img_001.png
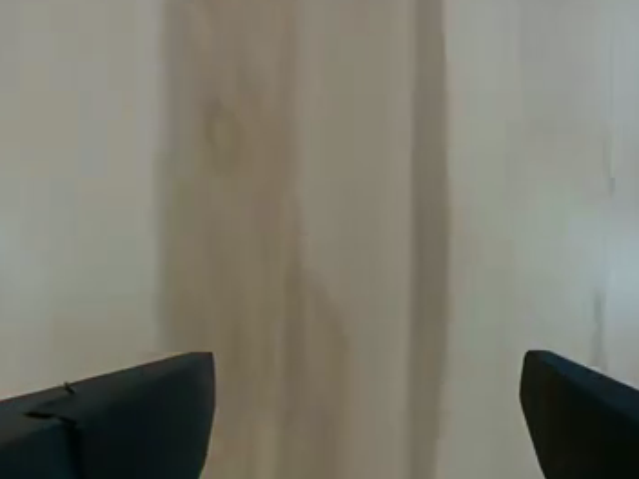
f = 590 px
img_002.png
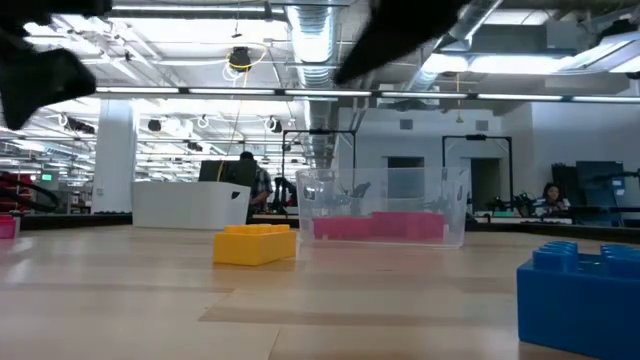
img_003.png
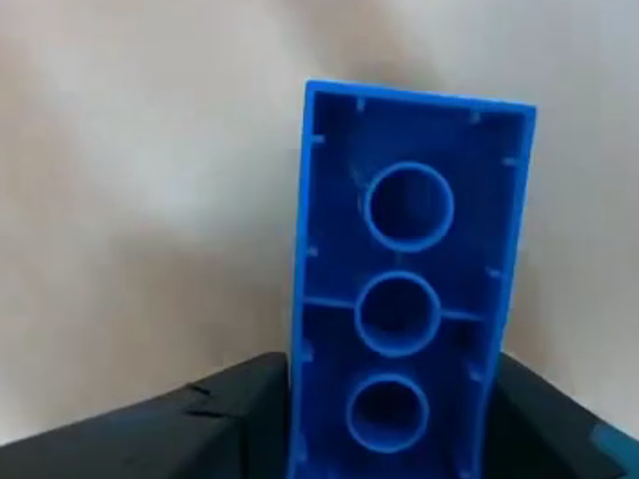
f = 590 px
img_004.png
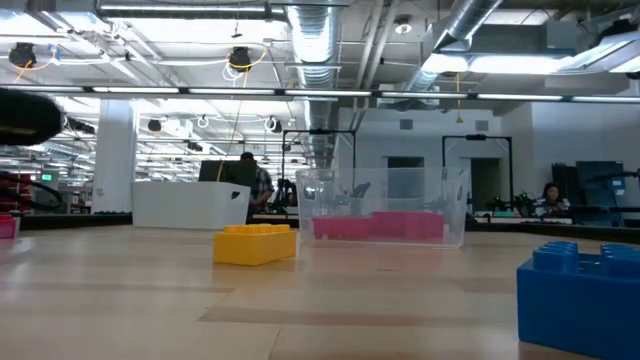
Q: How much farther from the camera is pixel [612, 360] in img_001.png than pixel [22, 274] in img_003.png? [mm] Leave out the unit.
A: 127
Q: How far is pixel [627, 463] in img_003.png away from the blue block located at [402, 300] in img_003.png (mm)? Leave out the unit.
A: 38
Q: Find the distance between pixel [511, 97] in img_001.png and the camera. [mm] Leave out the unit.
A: 235
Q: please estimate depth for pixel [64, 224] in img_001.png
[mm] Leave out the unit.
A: 184
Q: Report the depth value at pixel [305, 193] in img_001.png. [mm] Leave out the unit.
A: 208
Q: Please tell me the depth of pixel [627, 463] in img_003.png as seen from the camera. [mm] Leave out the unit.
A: 64
